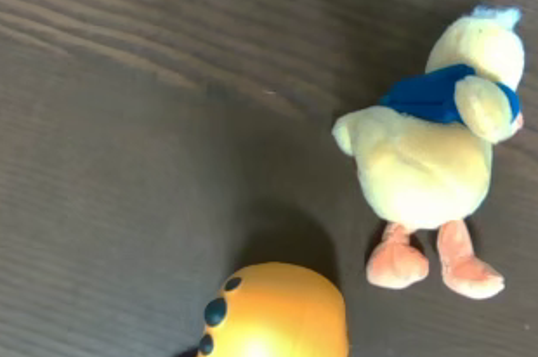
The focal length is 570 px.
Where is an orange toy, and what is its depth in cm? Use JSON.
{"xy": [273, 349], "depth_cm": 24.0}
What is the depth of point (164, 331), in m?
0.299
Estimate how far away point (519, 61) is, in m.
0.275
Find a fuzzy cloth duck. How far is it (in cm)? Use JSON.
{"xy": [419, 141], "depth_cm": 25.5}
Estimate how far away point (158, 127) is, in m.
0.313
